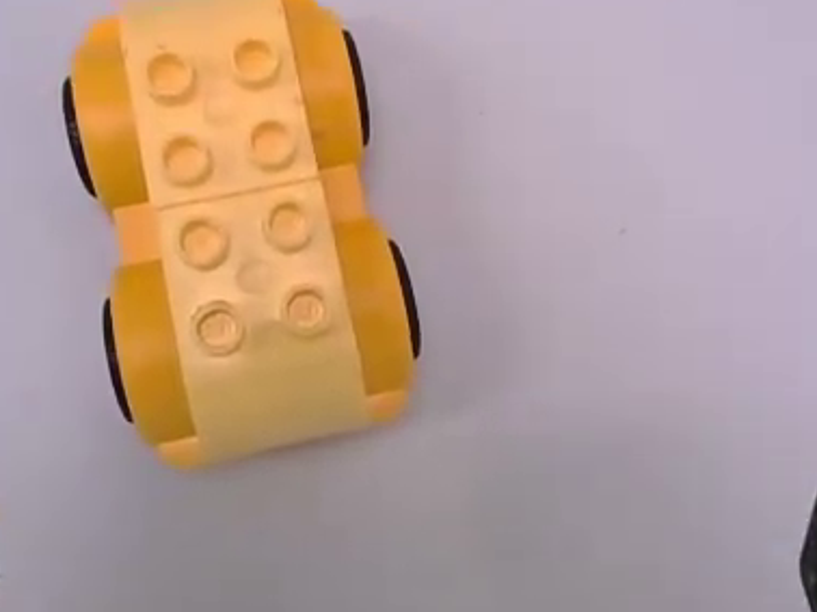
Which way does the studded yellow brick at (260, 312) slide in the picture if it's pulled toward the black wheel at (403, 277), right or left?

right

If the black wheel is pushed straight away from the studded yellow brick at (260, 312), which way does the black wheel slide in the image, right or left?

right

